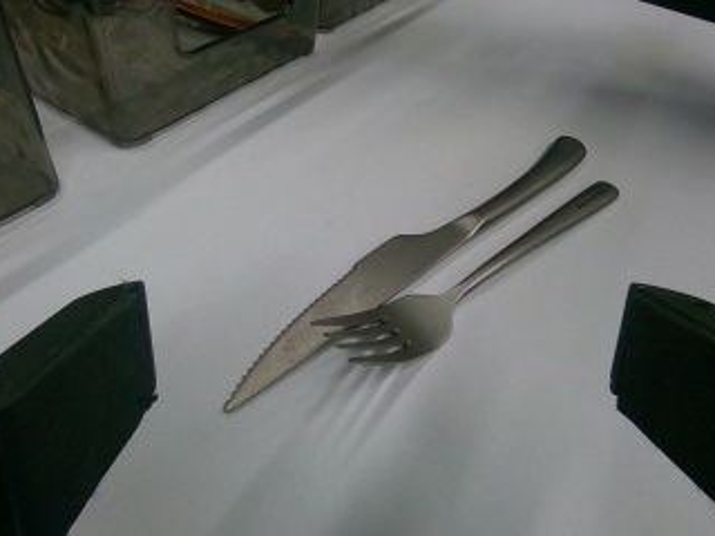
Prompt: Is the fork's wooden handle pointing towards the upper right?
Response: Yes, but it's metal, not wood.

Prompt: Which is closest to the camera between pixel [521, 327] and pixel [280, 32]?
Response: Pixel [521, 327] is in front.

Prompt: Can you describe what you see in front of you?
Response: A knife and a fork lie close together on a white surface, with the fork's tines overlapping the blade. Two dark gripper fingers come in from the left and right edges. Some smoky, see-through containers stand at the upper left.

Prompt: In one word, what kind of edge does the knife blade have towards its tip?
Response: Serrated

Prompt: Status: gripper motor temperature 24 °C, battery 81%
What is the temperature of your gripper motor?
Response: 24 °C

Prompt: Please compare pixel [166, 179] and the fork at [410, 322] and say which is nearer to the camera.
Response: That would be the fork at [410, 322].

